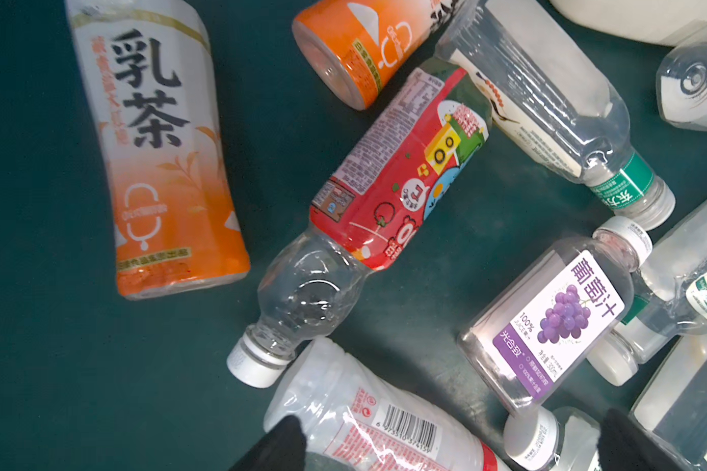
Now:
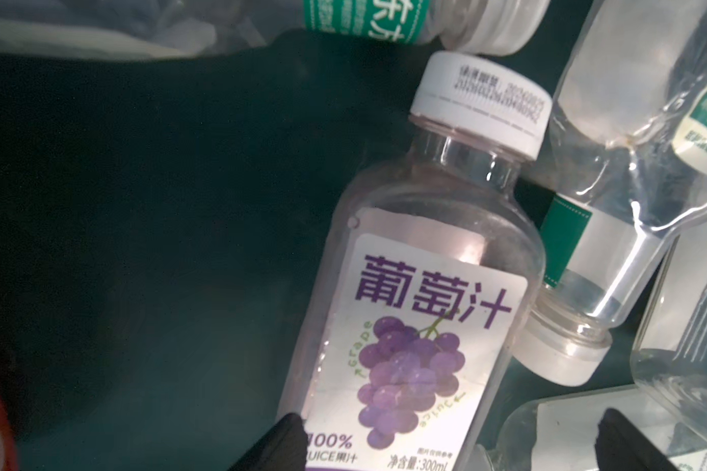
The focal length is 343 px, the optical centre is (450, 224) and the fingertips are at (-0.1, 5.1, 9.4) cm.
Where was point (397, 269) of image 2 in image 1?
[588, 269]
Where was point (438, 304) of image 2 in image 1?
[592, 293]
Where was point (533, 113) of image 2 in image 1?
[647, 249]
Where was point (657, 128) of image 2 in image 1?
[684, 279]
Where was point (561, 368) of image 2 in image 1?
[619, 365]
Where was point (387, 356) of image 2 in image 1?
[564, 302]
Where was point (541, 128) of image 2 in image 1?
[647, 254]
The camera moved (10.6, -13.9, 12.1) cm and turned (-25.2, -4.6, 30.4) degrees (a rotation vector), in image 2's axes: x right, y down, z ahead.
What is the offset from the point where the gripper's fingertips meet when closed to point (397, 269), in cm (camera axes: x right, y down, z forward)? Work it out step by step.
In image 1: (588, 269)
Lens distortion: small
Corrected for the turn = (588, 269) rotated by (25.2, 4.6, -30.4) degrees = (596, 23)
Shift in y = 23 - 269 = -246 px
Pixels from centre = 23 - 224 = -201 px
Depth = (focal length * move down - pixels from centre * move ahead) / shift = (343 * (-13.9) - (-201) * 12.1) / (-246) = (-4767.7 - (-2432.1)) / (-246) = -2335.6 / (-246) = 9.5 cm
Right of the camera = (x - centre x) * depth / focal length = (397 - 450) * 9.5 / 343 = -1.5 cm
Down from the camera = (y - centre y) * depth / focal length = (269 - 224) * 9.5 / 343 = 1.2 cm
Offset = (right, down, depth) - fingertips = (-1.5, 1.2, 9.5) - (-0.1, 5.1, 9.4) = (-1.4, -3.9, 0.1) cm
If I closed now, would that point be between the fingertips? no
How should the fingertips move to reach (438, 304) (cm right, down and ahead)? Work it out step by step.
In image 1: (592, 293)
Lens distortion: small
Corrected for the turn = (592, 293) rotated by (25.2, 4.6, -30.4) degrees = (609, 47)
Shift in y = 47 - 304 = -257 px
Pixels from centre = 47 - 224 = -177 px
Depth = (focal length * move down - pixels from centre * move ahead) / shift = (343 * (-13.9) - (-177) * 12.1) / (-257) = (-4767.7 - (-2141.7)) / (-257) = -2626 / (-257) = 10.2 cm
Right of the camera ≈ -0.4 cm
Down from the camera ≈ 2.2 cm
Offset = (right, down, depth) - fingertips = (-0.4, 2.2, 10.2) - (-0.1, 5.1, 9.4) = (-0.3, -2.9, 0.8) cm
If I closed now, would that point be between the fingertips? no
